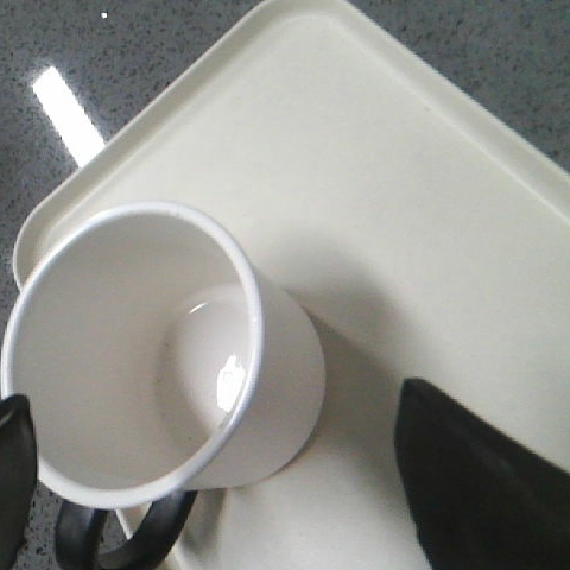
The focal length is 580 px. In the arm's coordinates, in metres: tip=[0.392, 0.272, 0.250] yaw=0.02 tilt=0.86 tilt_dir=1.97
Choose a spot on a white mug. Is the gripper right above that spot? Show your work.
White mug: pixel (168, 368)
Spot straight below the gripper: (361, 477)
Error right in the image ≈ -0.079 m
Error up in the image ≈ 0.050 m
Image right, in the arm's axes = (cos(yaw), sin(yaw)) = (cos(0.02), sin(0.02)) = (1.000, 0.020)
Image up, in the arm's axes = (-sin(yaw), cos(yaw)) = (-0.020, 1.000)
Move = error right × image right + error up × image up = -0.079 × (1.000, 0.020) + 0.050 × (-0.020, 1.000) = (-0.080, 0.048) m
Target = tip + move = (0.392, 0.272) + (-0.080, 0.048) = (0.312, 0.320) m
Distance to move = √((-0.080)² + 0.048²) = 0.093 m
Lined up (within 0.02 m)? 0.093 ≥ 0.02, so no
